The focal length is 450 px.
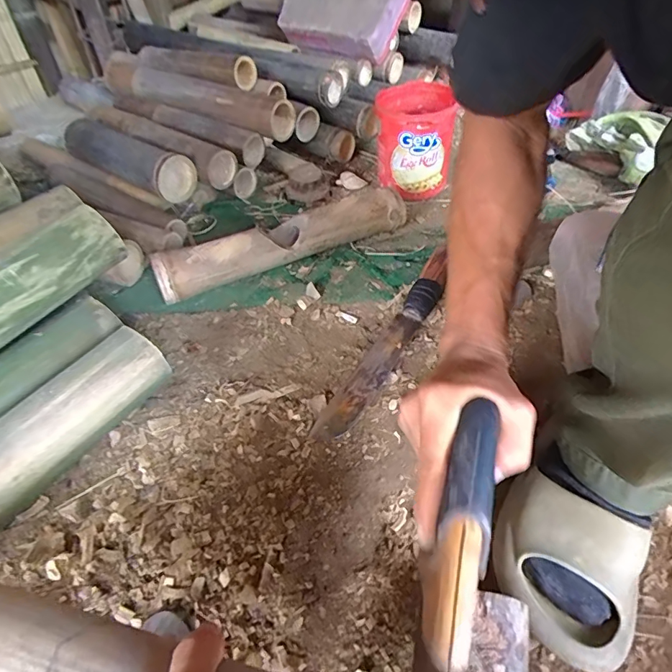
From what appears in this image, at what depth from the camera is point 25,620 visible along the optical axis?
25.6 cm

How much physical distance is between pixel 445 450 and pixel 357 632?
202mm

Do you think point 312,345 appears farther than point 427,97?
No

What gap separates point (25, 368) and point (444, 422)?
434 mm

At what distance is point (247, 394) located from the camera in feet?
1.724

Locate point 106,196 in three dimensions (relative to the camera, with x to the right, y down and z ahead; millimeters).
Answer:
(-380, -231, 746)

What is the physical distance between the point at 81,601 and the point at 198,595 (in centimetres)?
10.1

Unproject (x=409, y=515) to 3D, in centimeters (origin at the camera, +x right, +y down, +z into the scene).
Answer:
(7.0, 17.1, 43.0)

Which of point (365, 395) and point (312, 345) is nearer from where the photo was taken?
point (365, 395)

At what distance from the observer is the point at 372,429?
1.637 ft

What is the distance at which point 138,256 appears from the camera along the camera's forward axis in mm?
657

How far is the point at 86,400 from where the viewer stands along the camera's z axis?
1.456 feet

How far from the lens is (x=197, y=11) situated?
1435 millimetres

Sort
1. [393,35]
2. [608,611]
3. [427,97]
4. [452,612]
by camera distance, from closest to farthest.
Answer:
[452,612], [608,611], [427,97], [393,35]

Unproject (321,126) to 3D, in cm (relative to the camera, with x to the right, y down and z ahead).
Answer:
(-2.8, -42.5, 91.4)

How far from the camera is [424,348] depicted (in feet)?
1.919

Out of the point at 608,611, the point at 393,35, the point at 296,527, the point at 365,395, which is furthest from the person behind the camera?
the point at 393,35

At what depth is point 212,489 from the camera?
45.3cm

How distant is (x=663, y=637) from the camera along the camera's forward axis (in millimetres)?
359

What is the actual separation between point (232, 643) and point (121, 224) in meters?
0.576

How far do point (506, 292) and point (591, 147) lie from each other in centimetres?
73.5

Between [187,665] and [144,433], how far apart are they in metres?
0.305

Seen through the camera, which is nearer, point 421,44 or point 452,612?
point 452,612
